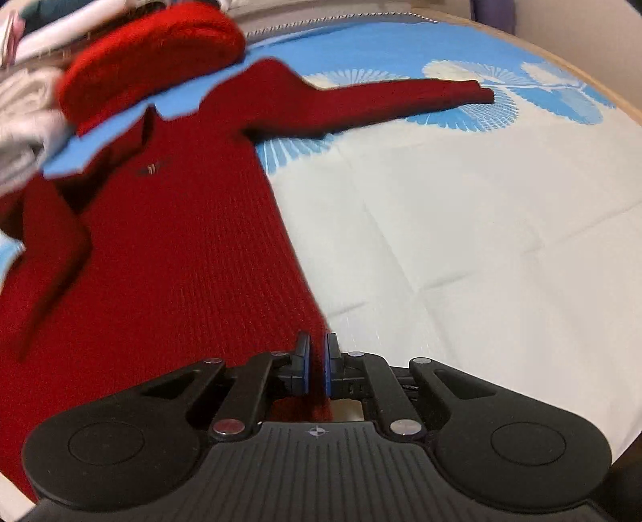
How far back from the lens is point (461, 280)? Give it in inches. 8.4 in
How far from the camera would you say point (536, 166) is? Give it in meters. 0.282 m
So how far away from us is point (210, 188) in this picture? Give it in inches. 11.6 in
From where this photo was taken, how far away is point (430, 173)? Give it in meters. 0.289 m
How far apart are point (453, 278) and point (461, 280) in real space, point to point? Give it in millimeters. 7 mm
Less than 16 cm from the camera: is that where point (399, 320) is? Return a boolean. False
